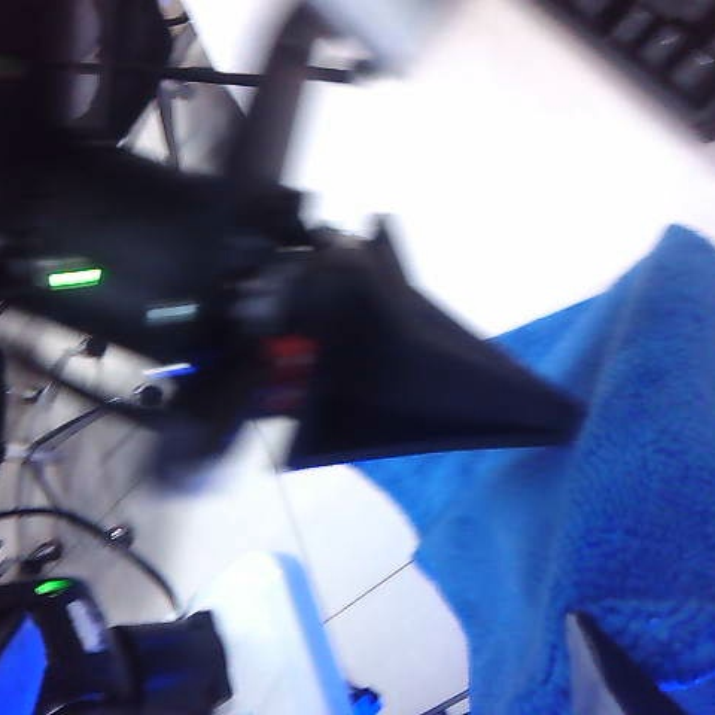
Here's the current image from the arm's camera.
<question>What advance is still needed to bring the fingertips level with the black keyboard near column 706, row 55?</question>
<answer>9.0 in.</answer>
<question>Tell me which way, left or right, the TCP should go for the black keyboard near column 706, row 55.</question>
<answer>Right.</answer>
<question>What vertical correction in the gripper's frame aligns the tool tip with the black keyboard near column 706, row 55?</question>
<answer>Up 1.7 in.</answer>
